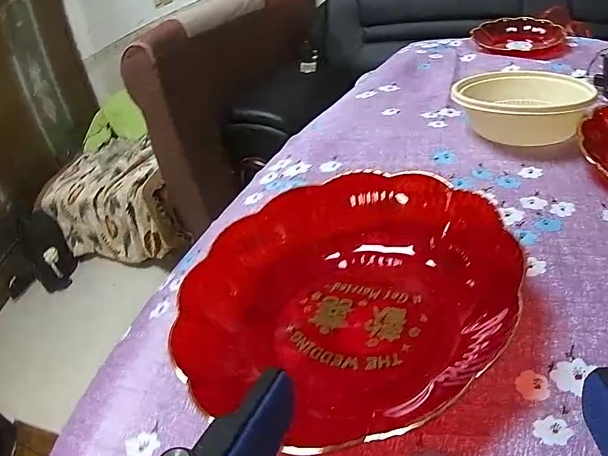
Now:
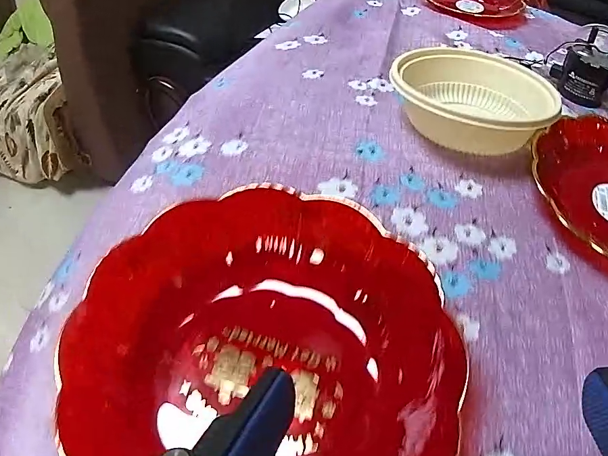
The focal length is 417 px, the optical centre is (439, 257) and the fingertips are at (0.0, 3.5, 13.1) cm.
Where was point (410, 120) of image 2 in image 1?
[476, 131]
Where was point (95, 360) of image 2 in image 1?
[211, 317]
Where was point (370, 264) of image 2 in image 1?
[448, 214]
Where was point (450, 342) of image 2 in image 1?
[522, 268]
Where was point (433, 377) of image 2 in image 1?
[508, 297]
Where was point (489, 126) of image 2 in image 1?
[536, 114]
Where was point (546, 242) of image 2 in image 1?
[601, 201]
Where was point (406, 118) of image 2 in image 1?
[472, 131]
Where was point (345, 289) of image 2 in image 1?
[428, 241]
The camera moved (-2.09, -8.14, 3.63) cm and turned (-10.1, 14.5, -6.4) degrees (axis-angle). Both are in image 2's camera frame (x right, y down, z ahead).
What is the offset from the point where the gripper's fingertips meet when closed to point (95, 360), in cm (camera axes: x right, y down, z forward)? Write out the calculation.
Match in image 1: (211, 317)
Lens distortion: too large to triangulate
Depth ≈ 15.0 cm
Right of the camera ≈ -17.2 cm
Down from the camera ≈ 5.1 cm
From the fingertips = (right, down, depth) − fingertips = (-17.2, 5.1, 15.0) − (0.0, 3.5, 13.1) = (-17.2, 1.6, 1.9) cm
Between the fingers? no
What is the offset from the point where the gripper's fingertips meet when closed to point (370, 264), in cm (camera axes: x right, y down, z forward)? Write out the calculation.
Match in image 1: (448, 214)
Lens distortion: small
Corrected for the turn = (448, 214) rotated by (10.1, -14.5, 6.4) degrees = (349, 130)
Parallax in y = 130 − 264 = -134 px
Pixels from centre = 130 − 257 = -127 px
Depth = (focal length × move down − pixels from centre × move ahead) ÷ parallax = (417 × (-8.14) − (-127) × 3.63) ÷ (-134) = (-3394.38 − (-461.01)) ÷ (-134) = -2933.37 ÷ (-134) = 21.9 cm
Right of the camera = (x − centre x) × depth ÷ focal length = (370 − 439) × 21.9 ÷ 417 = -3.6 cm
Down from the camera = (y − centre y) × depth ÷ focal length = (264 − 257) × 21.9 ÷ 417 = 0.4 cm
From the fingertips = (right, down, depth) − fingertips = (-3.6, 0.4, 21.9) − (0.0, 3.5, 13.1) = (-3.6, -3.1, 8.8) cm
Between the fingers? no
